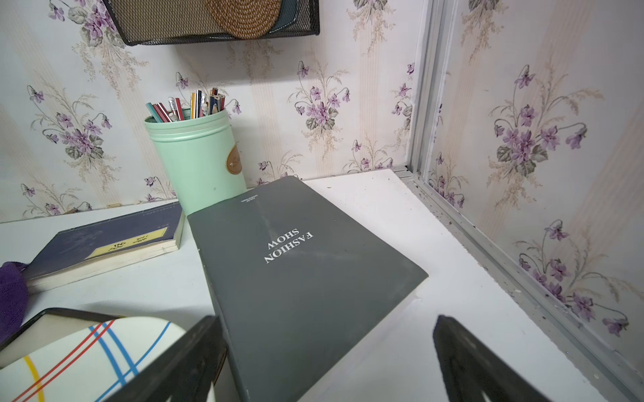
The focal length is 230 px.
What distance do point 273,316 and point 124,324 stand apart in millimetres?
133

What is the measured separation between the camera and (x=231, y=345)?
178 mm

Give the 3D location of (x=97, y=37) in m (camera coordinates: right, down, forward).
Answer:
(-0.367, -0.245, 0.364)

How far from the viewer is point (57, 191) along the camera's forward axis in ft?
1.473

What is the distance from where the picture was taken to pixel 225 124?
329 mm

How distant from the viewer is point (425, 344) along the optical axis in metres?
0.204

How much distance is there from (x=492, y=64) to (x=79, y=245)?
0.668 metres

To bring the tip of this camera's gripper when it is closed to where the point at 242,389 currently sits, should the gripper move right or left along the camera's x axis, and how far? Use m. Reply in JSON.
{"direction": "left", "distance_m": 0.058}

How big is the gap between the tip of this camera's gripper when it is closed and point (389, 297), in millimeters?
121

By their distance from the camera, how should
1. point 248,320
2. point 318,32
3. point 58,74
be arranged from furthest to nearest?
point 58,74 → point 318,32 → point 248,320

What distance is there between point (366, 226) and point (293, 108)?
27.6 centimetres

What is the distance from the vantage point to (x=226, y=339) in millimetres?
183

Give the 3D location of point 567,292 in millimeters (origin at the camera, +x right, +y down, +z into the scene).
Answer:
(302, 107, 279)

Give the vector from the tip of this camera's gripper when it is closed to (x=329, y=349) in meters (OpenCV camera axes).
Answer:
(0.003, 0.055, 0.075)

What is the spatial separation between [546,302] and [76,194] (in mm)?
786

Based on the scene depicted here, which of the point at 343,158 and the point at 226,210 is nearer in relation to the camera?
the point at 226,210

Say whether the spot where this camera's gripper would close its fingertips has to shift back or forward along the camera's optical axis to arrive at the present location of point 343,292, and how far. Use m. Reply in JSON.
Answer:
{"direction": "forward", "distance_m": 0.110}

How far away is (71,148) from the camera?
0.424 meters

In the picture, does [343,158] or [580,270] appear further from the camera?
[343,158]

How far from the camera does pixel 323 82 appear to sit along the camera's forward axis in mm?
453

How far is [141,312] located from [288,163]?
0.349m

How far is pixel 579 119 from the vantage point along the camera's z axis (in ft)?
0.827

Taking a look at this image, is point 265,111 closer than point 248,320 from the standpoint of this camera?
No

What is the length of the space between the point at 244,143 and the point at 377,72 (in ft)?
1.008

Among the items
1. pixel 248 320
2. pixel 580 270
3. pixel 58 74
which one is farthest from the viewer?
pixel 58 74

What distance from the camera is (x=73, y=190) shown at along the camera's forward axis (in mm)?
454

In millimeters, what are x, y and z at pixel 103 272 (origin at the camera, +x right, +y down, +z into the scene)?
(-293, 90, 298)
